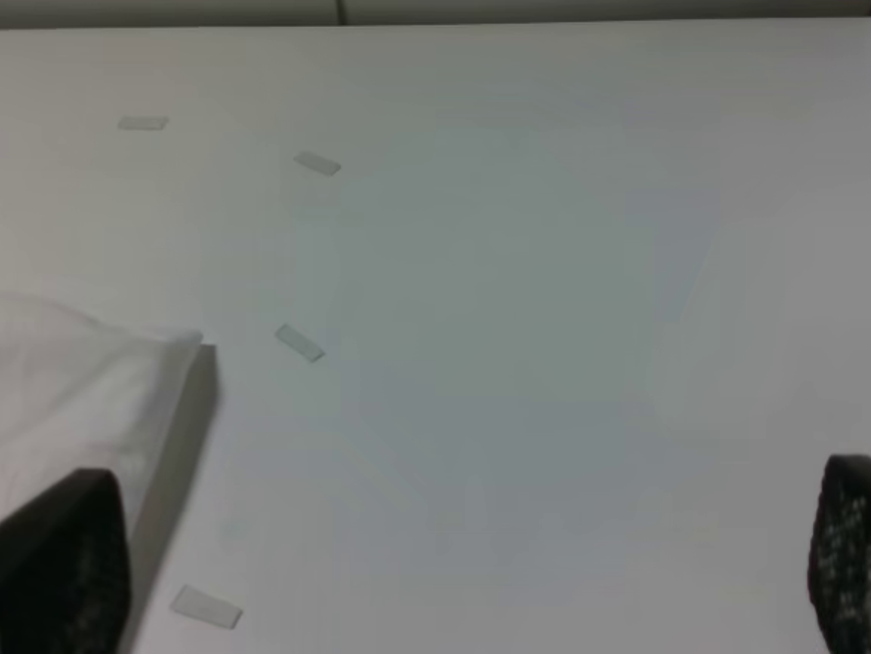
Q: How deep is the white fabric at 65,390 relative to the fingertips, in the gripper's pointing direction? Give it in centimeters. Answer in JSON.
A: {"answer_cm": 25.1}
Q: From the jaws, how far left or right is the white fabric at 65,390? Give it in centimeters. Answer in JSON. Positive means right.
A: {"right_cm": -16.4}
